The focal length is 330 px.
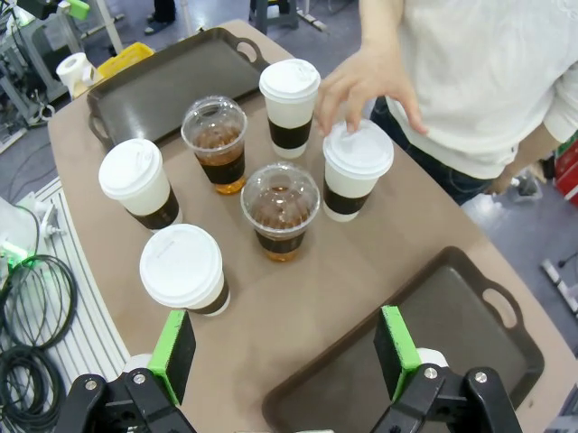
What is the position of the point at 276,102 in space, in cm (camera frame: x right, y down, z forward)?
(-1.8, -17.4, 43.9)

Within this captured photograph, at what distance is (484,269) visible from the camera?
1.613ft

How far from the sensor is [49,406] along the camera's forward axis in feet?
1.600

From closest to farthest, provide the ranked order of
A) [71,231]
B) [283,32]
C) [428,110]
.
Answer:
[428,110] → [71,231] → [283,32]

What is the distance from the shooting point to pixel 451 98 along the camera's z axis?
0.483 m

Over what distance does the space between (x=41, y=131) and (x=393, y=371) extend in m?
2.577

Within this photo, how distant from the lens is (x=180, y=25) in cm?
232.9

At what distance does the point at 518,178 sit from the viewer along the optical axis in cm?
156.3

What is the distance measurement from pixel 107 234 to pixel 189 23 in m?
1.727

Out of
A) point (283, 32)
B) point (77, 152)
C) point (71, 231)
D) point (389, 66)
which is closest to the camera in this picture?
point (389, 66)

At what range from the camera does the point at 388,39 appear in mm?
375

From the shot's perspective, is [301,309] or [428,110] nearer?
[301,309]

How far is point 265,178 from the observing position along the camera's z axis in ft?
1.177

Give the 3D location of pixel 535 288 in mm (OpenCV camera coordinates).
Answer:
(1344, 342, 1411)

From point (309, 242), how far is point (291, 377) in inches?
8.20

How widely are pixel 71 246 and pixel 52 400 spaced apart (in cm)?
36.3

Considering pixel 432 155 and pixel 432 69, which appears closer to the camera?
pixel 432 69

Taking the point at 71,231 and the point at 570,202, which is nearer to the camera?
the point at 71,231

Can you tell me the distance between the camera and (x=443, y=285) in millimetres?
479

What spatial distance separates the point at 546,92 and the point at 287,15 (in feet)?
7.390

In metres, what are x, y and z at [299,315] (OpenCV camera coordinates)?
(0.014, 0.130, 0.463)

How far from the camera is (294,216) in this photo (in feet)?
1.171

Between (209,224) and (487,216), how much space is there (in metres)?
1.616
